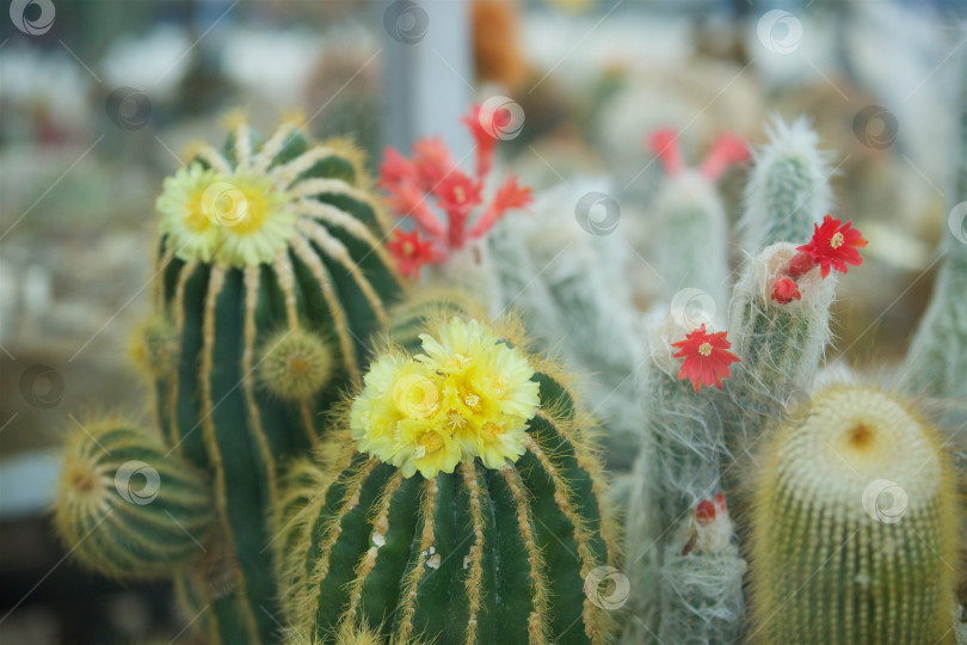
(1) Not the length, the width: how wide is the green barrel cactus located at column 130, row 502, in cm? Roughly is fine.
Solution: To fit around the green barrel cactus located at column 130, row 502, the fingers should spread 7 centimetres.
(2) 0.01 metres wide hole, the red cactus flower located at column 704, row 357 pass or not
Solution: No.
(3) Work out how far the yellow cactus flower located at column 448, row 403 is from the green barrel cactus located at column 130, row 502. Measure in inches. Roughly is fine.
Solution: The distance from the yellow cactus flower located at column 448, row 403 to the green barrel cactus located at column 130, row 502 is 7 inches.
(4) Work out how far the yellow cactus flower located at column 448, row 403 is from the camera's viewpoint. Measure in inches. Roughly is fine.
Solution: Relative to the camera, the yellow cactus flower located at column 448, row 403 sits at a depth of 20 inches.
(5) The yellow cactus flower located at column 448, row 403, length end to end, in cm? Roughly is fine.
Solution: The true length of the yellow cactus flower located at column 448, row 403, not its pixel size, is 7 centimetres.
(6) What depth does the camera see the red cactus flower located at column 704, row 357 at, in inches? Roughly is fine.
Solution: The red cactus flower located at column 704, row 357 sits 21 inches from the camera.
